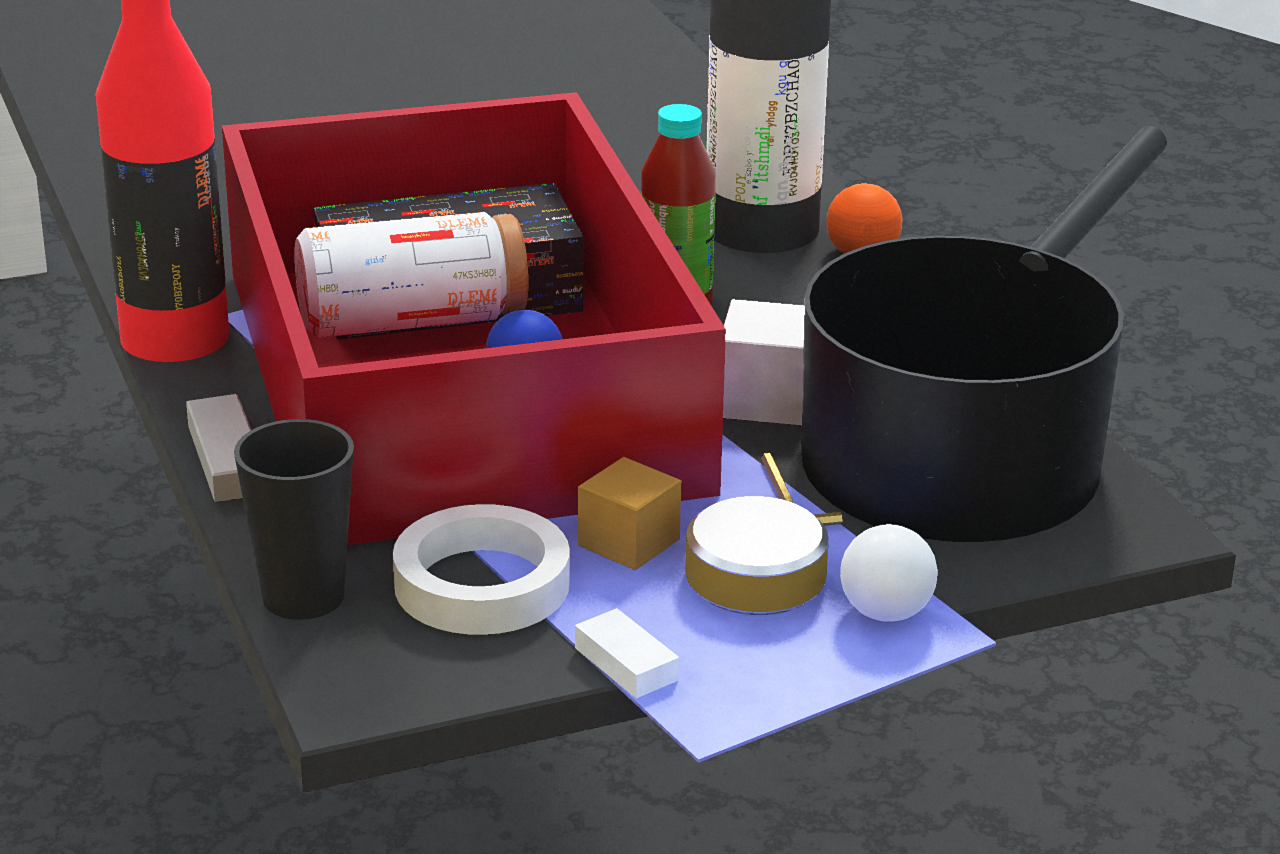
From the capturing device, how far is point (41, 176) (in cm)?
208.4

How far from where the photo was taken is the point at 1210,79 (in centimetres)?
402.4

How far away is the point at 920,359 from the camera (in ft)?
5.778

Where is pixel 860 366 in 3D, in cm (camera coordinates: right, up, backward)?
(13.4, 3.7, -157.6)

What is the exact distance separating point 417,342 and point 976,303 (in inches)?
15.32

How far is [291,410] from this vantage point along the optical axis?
1.615 meters

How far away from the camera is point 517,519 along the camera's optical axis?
1.576 m

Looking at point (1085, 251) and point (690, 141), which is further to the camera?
point (1085, 251)

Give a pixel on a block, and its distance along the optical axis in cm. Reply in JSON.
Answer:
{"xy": [764, 362], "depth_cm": 171.0}

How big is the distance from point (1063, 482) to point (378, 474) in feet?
1.389

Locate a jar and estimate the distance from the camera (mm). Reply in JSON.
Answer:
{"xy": [410, 273], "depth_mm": 1712}

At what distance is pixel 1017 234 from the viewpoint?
11.618 ft

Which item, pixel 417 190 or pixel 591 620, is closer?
pixel 591 620

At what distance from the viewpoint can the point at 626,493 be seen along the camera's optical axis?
5.132ft

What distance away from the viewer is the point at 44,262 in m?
3.391

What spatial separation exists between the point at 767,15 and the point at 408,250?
13.19 inches

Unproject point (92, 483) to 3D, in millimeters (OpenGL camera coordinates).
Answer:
(-623, -64, -2952)

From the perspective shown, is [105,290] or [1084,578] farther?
[105,290]

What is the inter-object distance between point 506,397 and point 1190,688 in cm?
127.4
